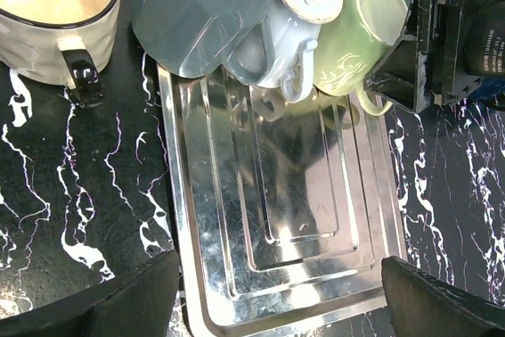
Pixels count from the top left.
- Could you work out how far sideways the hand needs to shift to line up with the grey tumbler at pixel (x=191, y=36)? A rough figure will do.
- Best guess: 70 mm to the left.
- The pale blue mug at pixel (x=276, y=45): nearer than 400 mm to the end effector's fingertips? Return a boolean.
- True
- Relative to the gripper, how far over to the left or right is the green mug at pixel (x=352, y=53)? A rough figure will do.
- Just about 63 mm to the right.
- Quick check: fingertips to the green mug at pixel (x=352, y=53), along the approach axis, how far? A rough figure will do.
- 248 mm from the fingertips.
